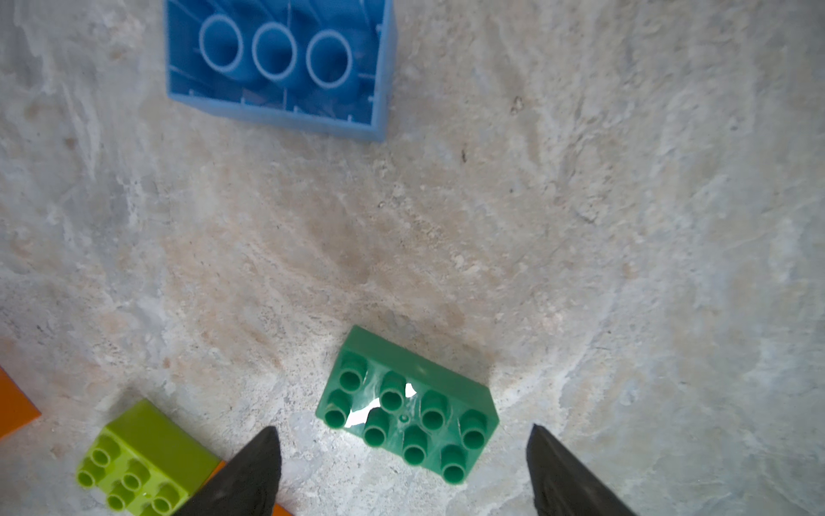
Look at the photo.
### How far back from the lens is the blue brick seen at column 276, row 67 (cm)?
8.9 centimeters

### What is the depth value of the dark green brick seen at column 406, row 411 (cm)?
10.8 centimeters

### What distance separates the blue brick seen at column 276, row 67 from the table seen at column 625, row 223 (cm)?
12.8 centimeters

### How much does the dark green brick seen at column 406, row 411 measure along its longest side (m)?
0.061 meters

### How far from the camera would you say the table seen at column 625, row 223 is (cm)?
10.5 centimeters

